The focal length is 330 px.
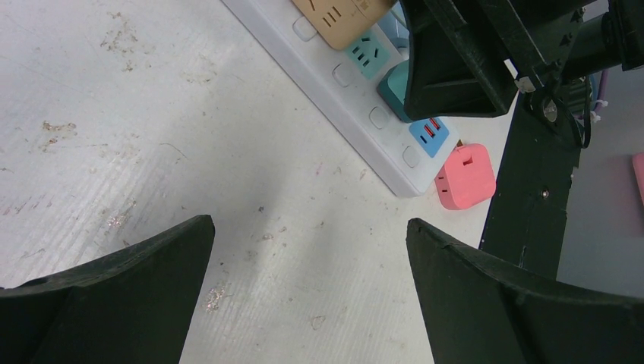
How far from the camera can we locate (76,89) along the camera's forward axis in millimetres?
190

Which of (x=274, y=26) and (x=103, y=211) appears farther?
(x=274, y=26)

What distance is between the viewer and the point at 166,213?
20.7 cm

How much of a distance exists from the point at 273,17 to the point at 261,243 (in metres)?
0.154

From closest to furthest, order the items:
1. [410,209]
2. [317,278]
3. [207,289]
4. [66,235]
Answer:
[66,235] → [207,289] → [317,278] → [410,209]

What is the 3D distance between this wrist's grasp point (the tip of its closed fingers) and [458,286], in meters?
0.073

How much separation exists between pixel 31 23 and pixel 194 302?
187 mm

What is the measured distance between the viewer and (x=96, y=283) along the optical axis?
74 mm

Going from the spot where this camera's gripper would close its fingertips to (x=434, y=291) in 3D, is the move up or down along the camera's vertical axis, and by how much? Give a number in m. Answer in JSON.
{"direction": "down", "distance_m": 0.019}

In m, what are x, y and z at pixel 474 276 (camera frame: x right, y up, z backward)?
(0.039, -0.023, -0.083)

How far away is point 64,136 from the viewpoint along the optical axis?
0.186 meters

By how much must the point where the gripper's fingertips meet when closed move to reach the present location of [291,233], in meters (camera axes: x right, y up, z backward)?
(-0.016, -0.018, -0.094)

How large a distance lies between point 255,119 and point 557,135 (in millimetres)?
387

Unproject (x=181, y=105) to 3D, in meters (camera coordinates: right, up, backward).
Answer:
(-0.091, 0.054, -0.217)

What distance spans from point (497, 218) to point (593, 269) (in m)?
0.200

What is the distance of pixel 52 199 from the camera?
181 mm

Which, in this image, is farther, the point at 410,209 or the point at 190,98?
the point at 410,209

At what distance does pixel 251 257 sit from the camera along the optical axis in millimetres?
229

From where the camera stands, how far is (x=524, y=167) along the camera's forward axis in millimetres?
377

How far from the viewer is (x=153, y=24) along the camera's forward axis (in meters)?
0.213

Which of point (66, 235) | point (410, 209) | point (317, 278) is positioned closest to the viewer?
point (66, 235)

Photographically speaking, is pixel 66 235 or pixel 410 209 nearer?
pixel 66 235

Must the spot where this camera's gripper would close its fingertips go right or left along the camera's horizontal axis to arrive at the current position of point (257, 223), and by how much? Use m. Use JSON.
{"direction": "left", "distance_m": 0.039}

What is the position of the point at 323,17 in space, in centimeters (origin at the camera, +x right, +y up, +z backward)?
(0.2, 11.1, -21.4)

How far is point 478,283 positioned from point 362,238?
19.2cm

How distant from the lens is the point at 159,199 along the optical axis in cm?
20.5

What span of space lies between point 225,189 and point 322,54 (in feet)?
0.383
